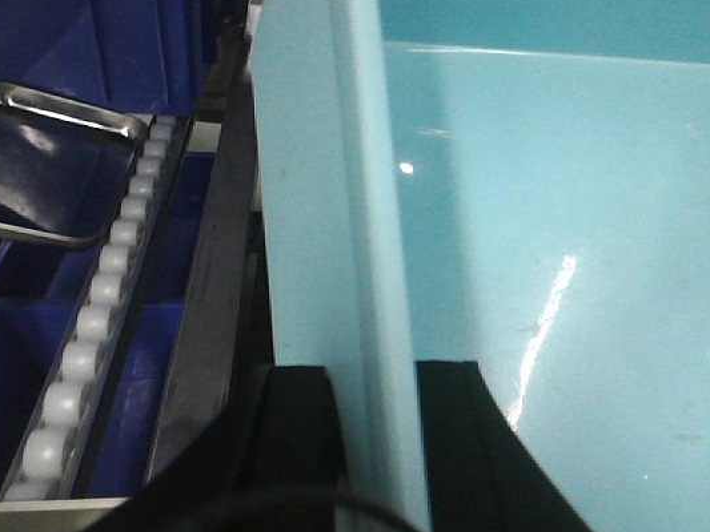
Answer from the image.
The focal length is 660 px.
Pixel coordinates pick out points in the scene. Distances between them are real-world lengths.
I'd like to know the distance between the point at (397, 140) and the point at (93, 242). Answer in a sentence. The distance from the point at (397, 140) to the point at (93, 242) is 41.7 centimeters.
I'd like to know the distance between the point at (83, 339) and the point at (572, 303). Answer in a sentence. The distance from the point at (83, 339) to the point at (572, 303) is 37.3 centimeters.
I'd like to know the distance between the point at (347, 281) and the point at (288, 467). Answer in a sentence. The distance from the point at (347, 281) to the point at (288, 467) is 3.6 centimeters.
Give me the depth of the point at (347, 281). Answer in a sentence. The z-distance from the camera to the point at (347, 281) is 11.4 centimeters.
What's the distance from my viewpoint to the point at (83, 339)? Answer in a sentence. From where the picture was taken, the point at (83, 339) is about 47.5 centimeters away.
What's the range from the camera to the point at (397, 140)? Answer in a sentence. From the lens, the point at (397, 140) is about 21.9 centimeters away.
